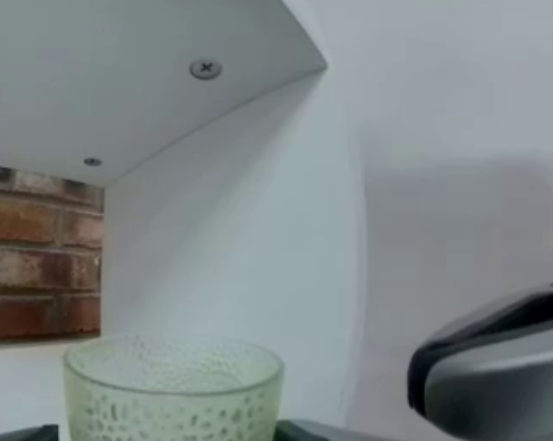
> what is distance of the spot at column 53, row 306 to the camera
20.5 centimeters from the camera.
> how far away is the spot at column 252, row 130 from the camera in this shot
15.0 centimeters from the camera.
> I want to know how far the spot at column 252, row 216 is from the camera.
It's 14.0 centimeters away.
